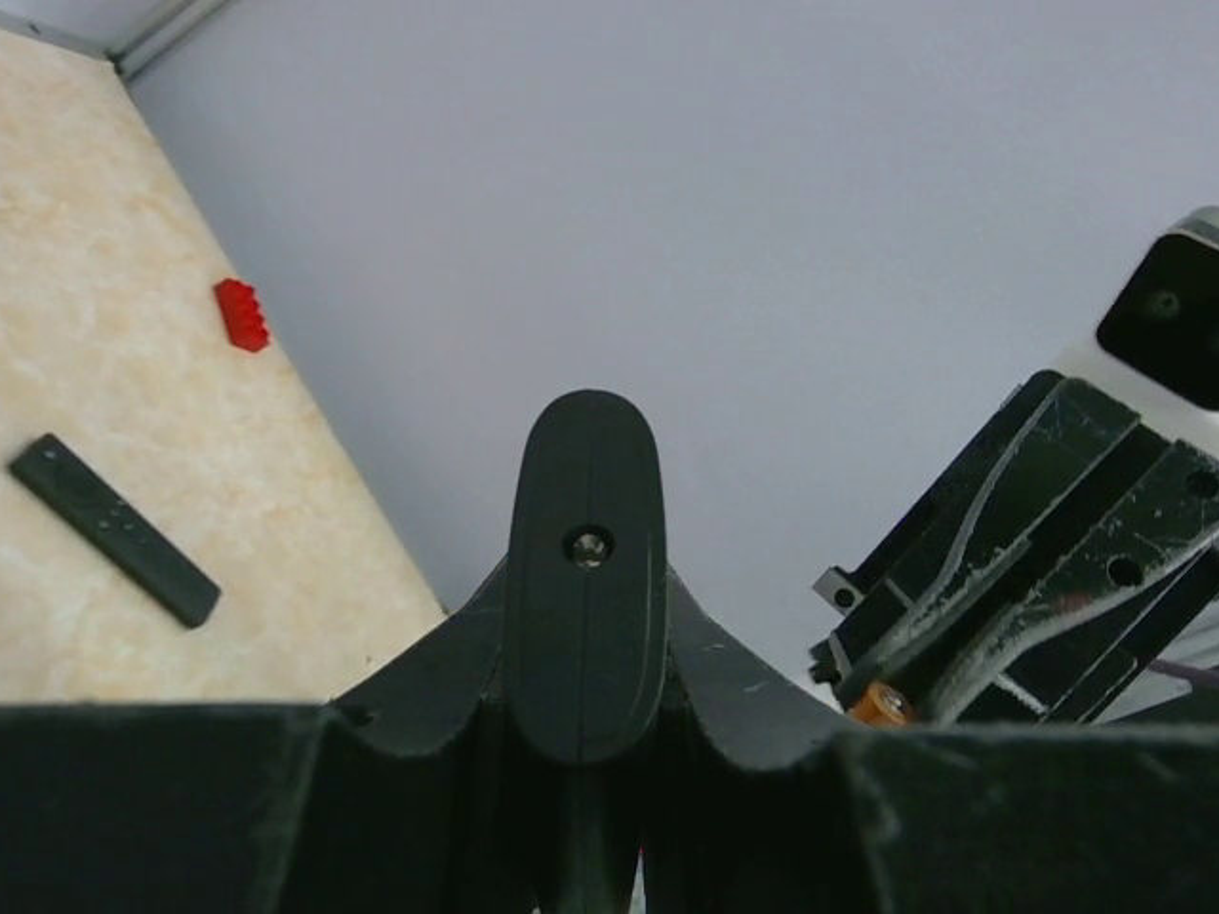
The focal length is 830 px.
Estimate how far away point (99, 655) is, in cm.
47.4
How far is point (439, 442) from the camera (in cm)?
87.8
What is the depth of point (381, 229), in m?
0.834
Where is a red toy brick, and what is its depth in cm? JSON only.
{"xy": [237, 296], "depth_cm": 74.9}
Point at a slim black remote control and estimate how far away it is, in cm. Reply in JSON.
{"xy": [58, 476], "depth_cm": 49.2}
